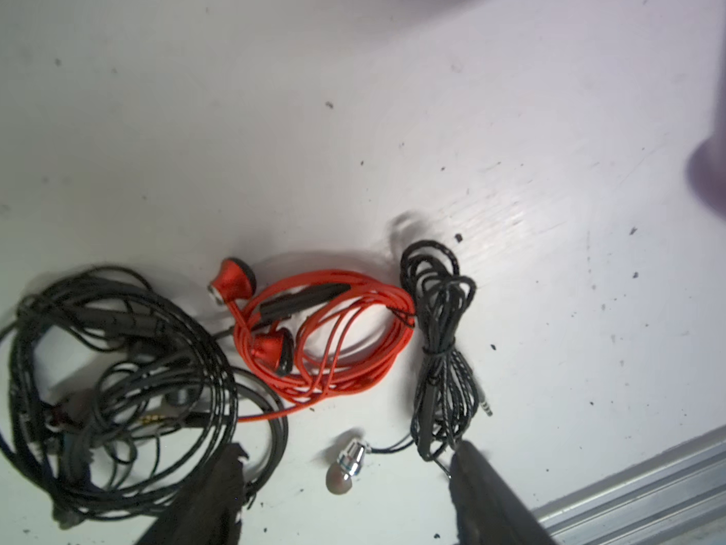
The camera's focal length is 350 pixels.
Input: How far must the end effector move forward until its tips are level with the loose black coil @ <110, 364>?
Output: The loose black coil @ <110, 364>: 0.039 m.
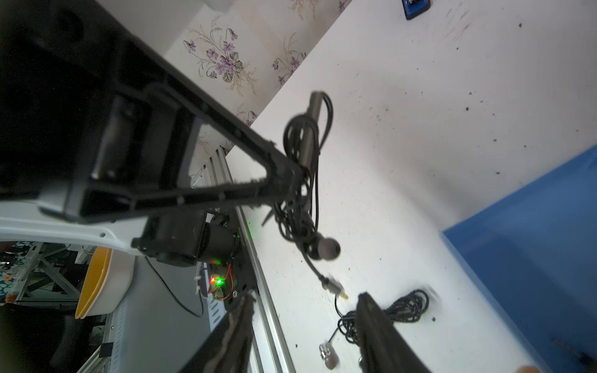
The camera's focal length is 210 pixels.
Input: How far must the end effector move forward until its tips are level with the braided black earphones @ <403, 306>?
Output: The braided black earphones @ <403, 306>: 0.072 m.
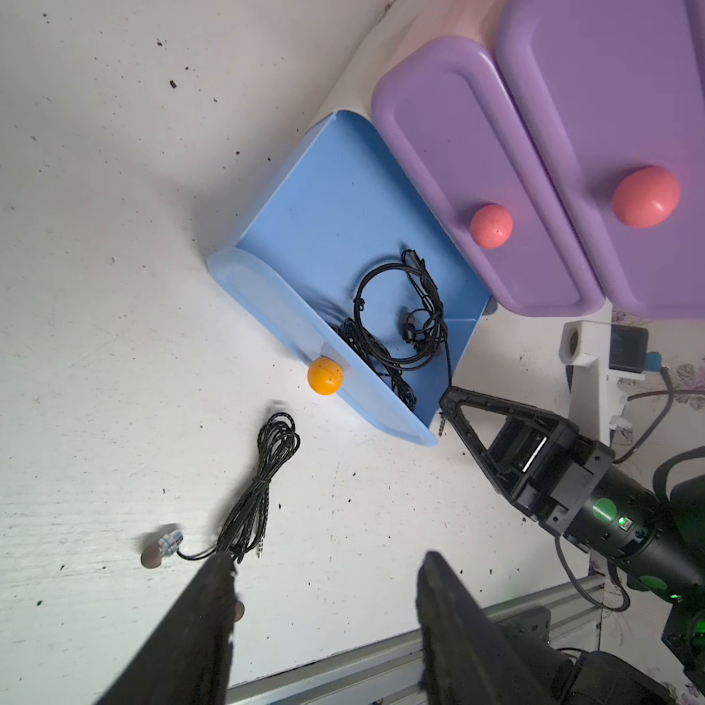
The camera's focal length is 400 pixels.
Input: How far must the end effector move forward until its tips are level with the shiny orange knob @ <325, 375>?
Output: The shiny orange knob @ <325, 375>: 0.152 m.
